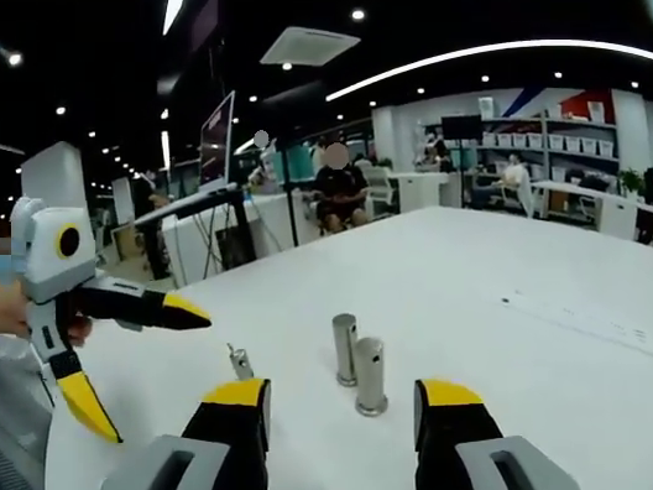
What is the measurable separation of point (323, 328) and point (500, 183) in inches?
172.50

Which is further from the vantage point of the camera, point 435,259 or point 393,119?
point 393,119

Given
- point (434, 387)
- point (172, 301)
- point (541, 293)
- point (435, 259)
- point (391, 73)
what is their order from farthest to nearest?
point (391, 73)
point (435, 259)
point (541, 293)
point (172, 301)
point (434, 387)

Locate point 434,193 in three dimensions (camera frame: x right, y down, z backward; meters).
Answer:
(1.494, -0.731, -3.371)

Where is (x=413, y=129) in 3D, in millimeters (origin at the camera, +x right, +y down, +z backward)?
(2026, -2753, -5499)

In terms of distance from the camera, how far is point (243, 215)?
0.81m

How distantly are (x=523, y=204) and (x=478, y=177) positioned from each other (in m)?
1.20

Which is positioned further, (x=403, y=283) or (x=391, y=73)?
(x=391, y=73)

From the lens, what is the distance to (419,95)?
200.64 inches

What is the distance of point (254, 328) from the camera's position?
314 mm

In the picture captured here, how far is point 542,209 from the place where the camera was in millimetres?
3014

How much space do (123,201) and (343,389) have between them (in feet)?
18.07

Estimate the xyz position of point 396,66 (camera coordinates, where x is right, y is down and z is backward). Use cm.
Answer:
(115.5, -305.5, -356.1)

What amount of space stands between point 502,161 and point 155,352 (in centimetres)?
564.0

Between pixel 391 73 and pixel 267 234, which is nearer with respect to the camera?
pixel 267 234

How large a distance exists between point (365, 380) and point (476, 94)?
609.6 cm

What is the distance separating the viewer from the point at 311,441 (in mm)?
151

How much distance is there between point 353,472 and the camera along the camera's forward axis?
12.2cm

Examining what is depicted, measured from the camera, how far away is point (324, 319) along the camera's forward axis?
316 millimetres

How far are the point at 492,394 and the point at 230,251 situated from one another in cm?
203.2

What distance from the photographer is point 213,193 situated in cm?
54.3

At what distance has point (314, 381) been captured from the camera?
0.21 metres

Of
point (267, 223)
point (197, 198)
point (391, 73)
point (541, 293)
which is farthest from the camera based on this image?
point (391, 73)
